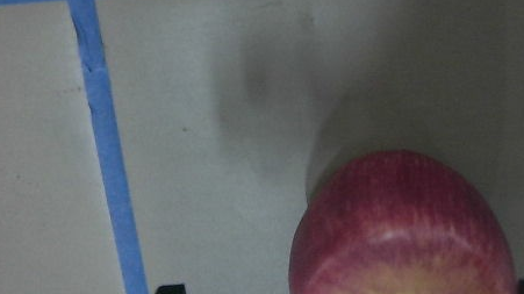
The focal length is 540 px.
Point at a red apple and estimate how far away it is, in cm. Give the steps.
Position in the image: (402, 273)
Edge pixels: (291, 264), (511, 264)
Apparent span = 511 - 291 = 220 px
Physical span ≈ 7.0 cm
Distance from the camera = focal length · physical span / apparent span = 540 · 7.0 / 220 = 17.2 cm
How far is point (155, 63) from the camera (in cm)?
20.2
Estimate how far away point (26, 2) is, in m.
0.198
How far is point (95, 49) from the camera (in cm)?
20.2
